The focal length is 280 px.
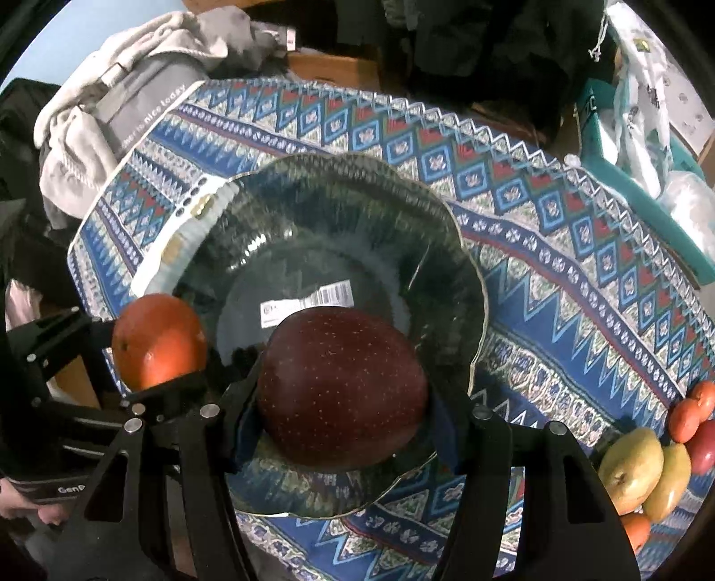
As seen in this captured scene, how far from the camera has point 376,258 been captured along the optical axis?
7.47 inches

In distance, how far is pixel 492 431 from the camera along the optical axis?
0.06m

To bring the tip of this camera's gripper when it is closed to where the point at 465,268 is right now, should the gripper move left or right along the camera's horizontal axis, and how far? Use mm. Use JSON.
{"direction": "right", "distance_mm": 62}

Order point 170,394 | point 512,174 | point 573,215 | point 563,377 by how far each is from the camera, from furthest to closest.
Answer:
point 512,174 > point 573,215 > point 563,377 > point 170,394

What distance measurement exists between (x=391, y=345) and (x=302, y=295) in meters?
0.13

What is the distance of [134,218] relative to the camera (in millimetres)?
287

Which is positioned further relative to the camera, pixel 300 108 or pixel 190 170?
pixel 190 170

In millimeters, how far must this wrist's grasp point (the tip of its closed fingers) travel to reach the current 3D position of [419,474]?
84

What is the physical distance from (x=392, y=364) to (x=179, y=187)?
0.34 m

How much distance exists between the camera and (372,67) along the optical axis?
50.9 centimetres

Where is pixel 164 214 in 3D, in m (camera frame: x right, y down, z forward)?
(-0.223, -0.092, 0.278)

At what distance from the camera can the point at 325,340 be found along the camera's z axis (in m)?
0.09

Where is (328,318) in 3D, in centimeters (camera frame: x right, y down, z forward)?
(-0.6, 1.0, 9.5)

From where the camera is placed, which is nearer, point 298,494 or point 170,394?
point 170,394

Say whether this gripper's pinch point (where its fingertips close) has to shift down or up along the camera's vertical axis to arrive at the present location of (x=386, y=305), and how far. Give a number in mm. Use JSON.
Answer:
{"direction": "up", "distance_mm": 26}

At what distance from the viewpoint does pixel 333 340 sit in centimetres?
8.5

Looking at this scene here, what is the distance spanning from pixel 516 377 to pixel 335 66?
79.2 cm

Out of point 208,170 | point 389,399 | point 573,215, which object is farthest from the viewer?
point 208,170

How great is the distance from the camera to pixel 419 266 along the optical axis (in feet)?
0.54

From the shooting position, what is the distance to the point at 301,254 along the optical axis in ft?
0.71

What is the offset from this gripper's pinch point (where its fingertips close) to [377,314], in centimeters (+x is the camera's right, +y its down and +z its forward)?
(2.0, -1.9, 5.6)

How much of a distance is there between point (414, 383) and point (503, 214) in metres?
0.16

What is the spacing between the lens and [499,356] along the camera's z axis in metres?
0.15

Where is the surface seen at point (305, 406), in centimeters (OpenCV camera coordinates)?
(-1.2, 3.5, 7.6)

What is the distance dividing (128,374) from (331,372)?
123 mm

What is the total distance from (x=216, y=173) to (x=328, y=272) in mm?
198
